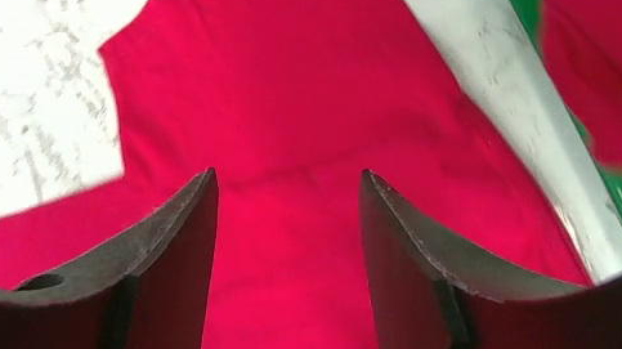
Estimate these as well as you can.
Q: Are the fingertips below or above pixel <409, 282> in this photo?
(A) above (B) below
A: A
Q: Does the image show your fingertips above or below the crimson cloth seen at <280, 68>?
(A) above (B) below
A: B
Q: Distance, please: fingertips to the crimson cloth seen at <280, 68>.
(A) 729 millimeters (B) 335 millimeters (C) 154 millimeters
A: C
